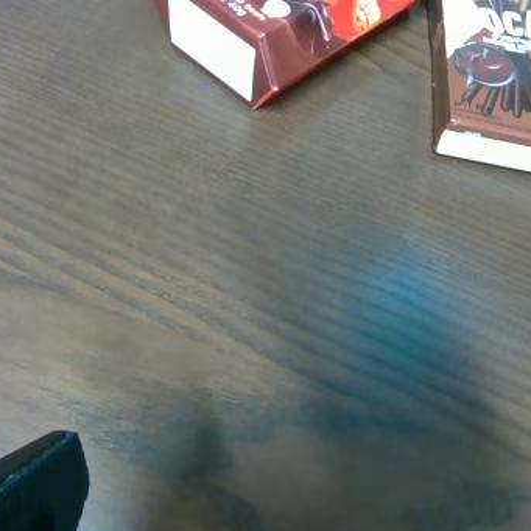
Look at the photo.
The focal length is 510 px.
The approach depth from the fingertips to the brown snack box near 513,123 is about 17.6 centimetres.
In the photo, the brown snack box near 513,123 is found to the right of the gripper.
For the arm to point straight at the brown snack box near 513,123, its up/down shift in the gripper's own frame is 3.4 centimetres up.
